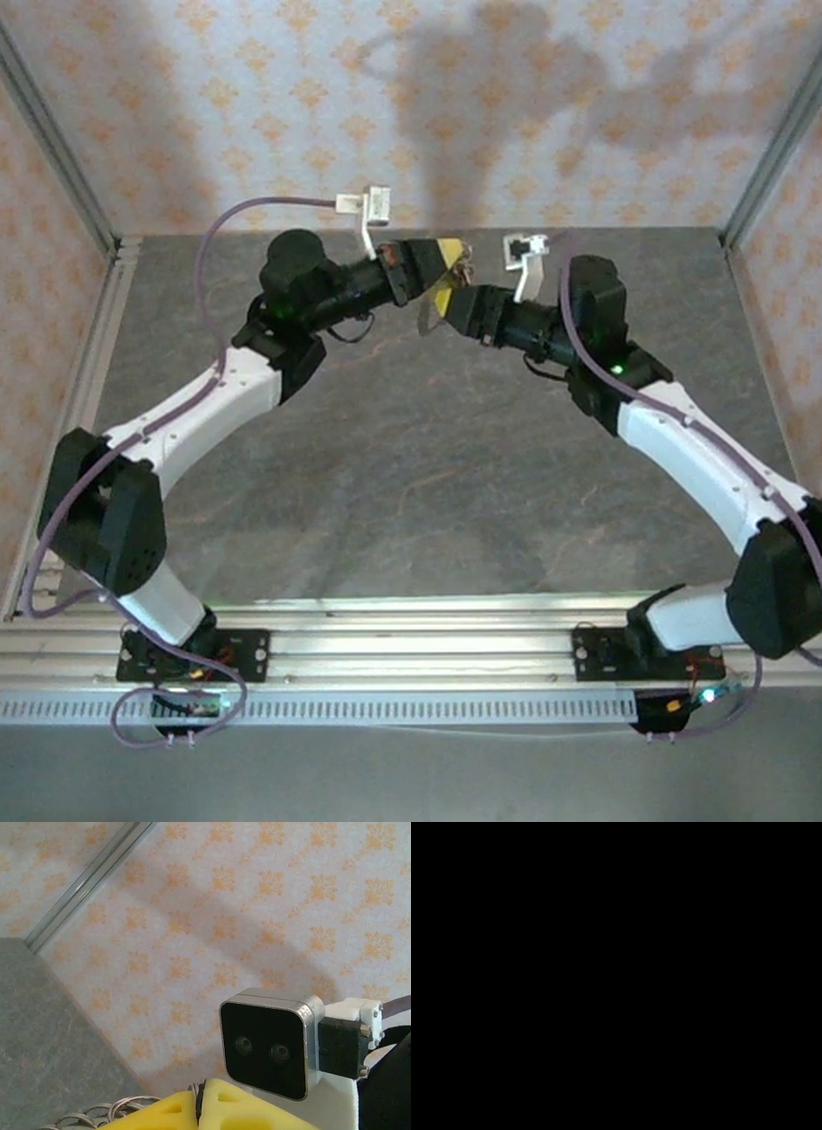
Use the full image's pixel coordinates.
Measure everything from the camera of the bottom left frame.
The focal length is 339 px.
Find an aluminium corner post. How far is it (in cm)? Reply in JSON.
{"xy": [109, 859], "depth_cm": 69.1}
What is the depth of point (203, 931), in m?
0.681
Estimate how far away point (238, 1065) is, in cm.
16.6
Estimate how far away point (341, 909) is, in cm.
61.2
